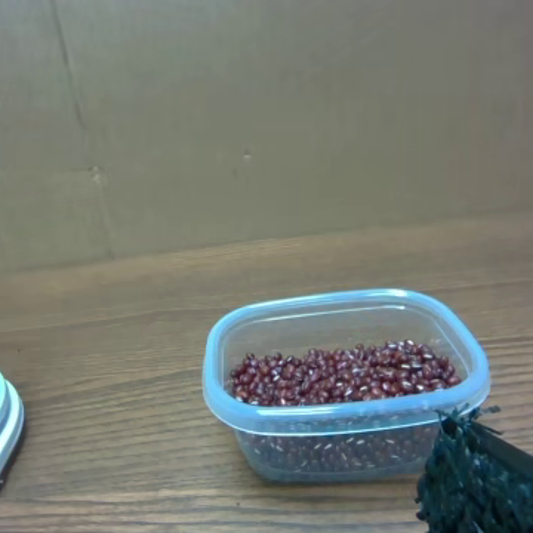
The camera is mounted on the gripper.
Can I get the width of the bowl at pixel (351, 441)? -> approx. 15 cm
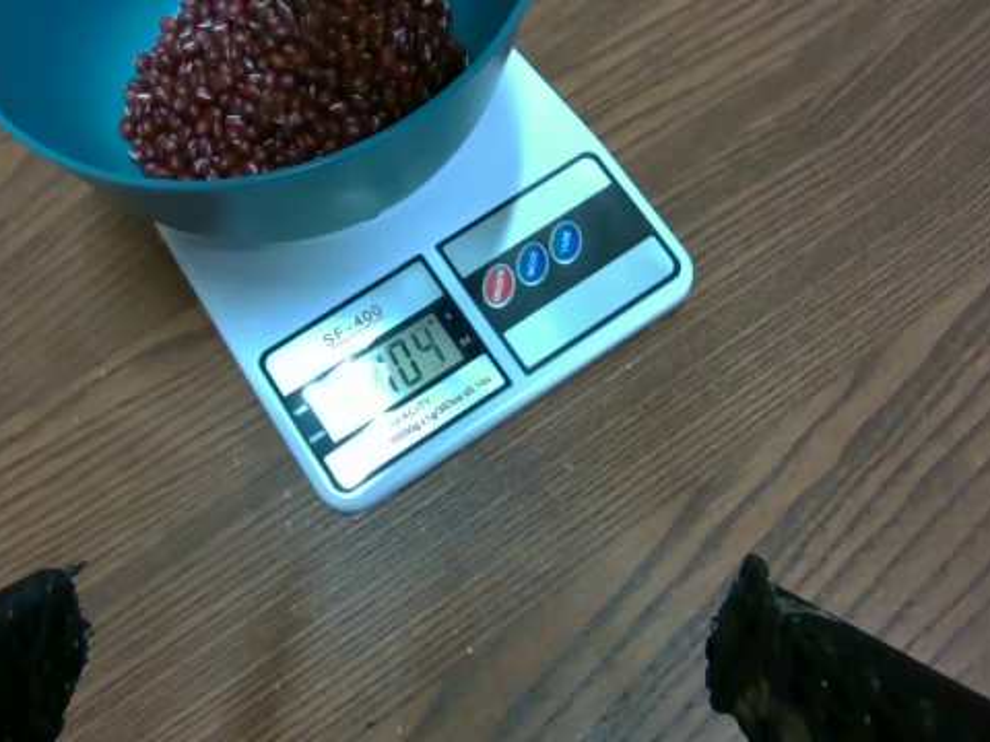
Can I get the width of the display at pixel (405, 361)? -> approx. 2 cm
